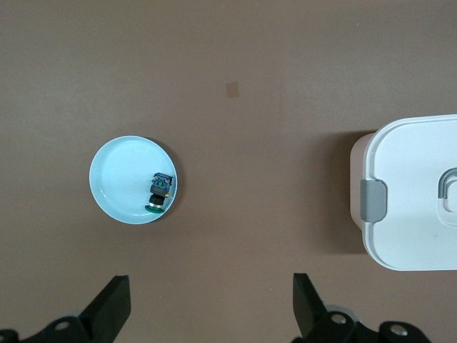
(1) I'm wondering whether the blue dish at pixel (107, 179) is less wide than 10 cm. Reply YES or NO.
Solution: NO
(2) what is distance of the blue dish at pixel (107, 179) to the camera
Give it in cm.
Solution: Around 58.0 cm
